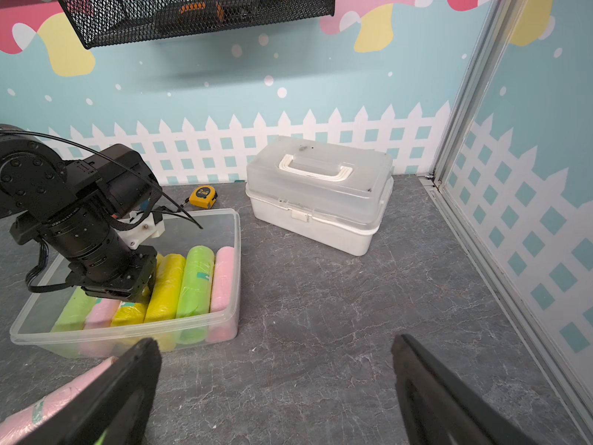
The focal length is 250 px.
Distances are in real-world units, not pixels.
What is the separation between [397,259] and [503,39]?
1.398 ft

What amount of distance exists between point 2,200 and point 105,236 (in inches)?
3.80

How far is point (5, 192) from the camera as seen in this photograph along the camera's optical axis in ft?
0.632

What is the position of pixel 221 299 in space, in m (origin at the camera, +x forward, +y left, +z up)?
(0.376, 0.117, -0.109)

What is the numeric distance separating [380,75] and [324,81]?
0.393 ft

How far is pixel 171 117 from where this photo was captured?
0.585 meters

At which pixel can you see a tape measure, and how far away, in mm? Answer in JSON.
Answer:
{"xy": [203, 195], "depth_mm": 586}

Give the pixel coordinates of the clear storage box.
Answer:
(123, 334)

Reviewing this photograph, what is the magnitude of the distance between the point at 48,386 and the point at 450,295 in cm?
62.8

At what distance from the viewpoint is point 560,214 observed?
0.404 m

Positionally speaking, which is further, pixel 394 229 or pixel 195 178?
pixel 195 178

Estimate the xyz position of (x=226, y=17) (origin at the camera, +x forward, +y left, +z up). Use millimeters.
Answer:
(338, 101, 272)

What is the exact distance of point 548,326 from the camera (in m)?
0.424

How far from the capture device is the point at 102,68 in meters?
0.507

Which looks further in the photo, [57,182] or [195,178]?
[195,178]

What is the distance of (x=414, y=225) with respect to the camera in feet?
1.798

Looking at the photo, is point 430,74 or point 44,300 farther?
point 430,74

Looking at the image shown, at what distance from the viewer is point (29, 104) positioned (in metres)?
0.541

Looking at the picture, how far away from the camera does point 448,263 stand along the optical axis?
0.481 metres
